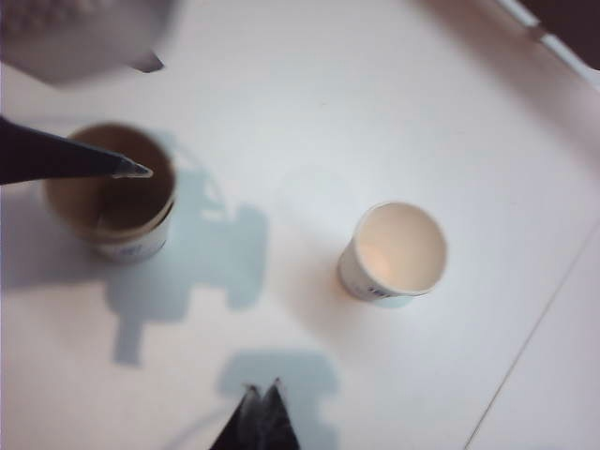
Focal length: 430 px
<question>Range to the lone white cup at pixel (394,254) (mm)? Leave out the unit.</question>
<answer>384</answer>
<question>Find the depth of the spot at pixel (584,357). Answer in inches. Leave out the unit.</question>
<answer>16.5</answer>
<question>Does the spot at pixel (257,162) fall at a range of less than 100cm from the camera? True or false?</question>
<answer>True</answer>
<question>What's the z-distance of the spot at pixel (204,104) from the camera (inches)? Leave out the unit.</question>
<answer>16.2</answer>
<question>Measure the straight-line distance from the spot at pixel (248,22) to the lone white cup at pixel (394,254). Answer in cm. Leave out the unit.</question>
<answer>28.8</answer>
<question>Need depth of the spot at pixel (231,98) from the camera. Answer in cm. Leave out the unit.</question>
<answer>42.1</answer>
